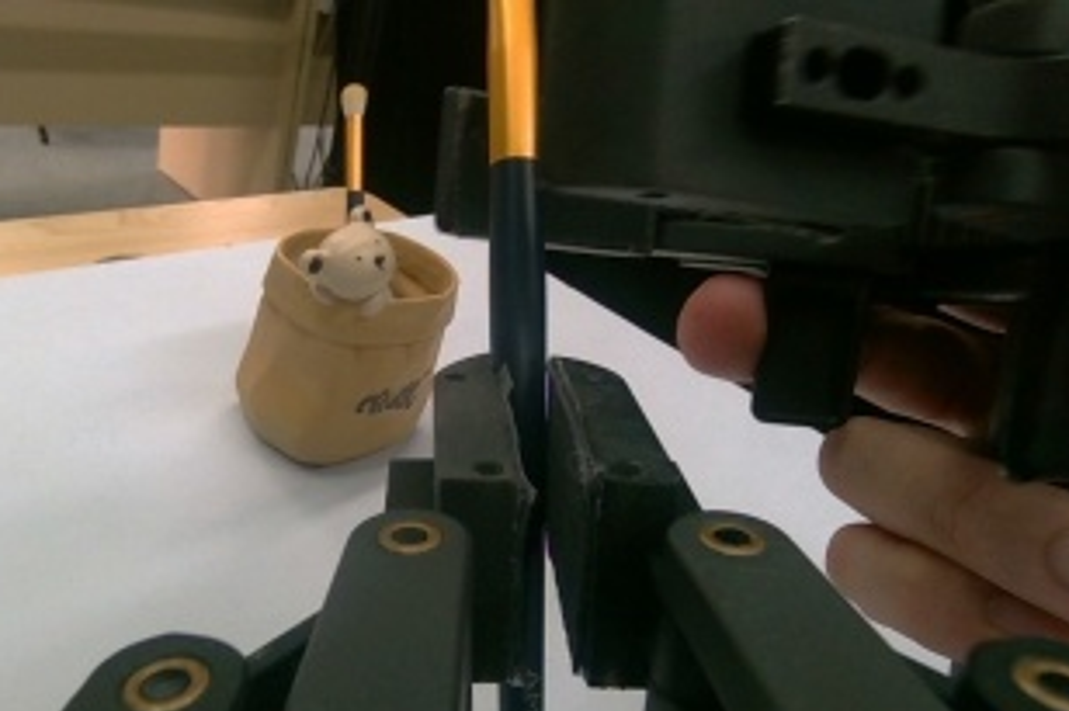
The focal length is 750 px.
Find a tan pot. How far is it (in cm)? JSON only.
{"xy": [338, 365], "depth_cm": 28.4}
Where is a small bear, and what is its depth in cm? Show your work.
Position in the image: (348, 268)
Edges: (328, 237), (384, 303)
Apparent span = √((384 − 328)² + (303 − 237)²) = 87 px
Real span ≈ 3.1 cm
Distance from the camera = focal length × real span / apparent span = 750 × 3.1 / 87 = 26.7 cm
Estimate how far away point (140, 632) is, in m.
0.229
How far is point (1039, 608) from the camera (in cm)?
11.5
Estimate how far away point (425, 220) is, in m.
0.577
